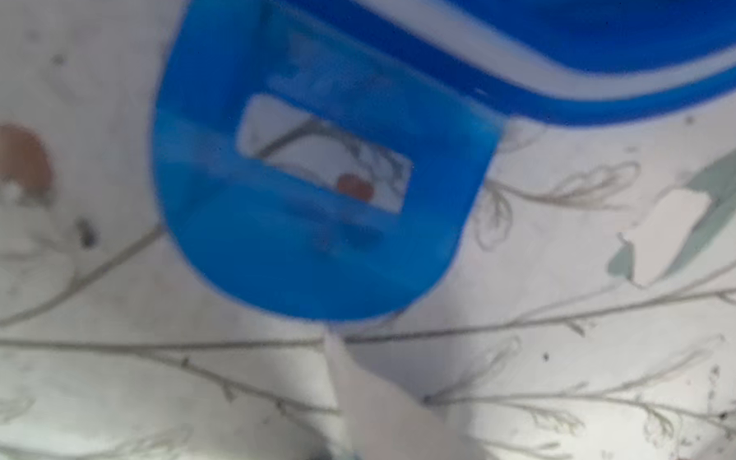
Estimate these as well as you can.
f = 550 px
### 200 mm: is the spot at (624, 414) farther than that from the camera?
Nope.

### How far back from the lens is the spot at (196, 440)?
8.1 cm.

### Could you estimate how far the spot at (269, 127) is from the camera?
5.5 cm.

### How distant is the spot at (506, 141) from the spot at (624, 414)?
5.5 cm.

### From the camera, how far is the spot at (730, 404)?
9.3 cm.

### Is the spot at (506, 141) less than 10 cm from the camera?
Yep.

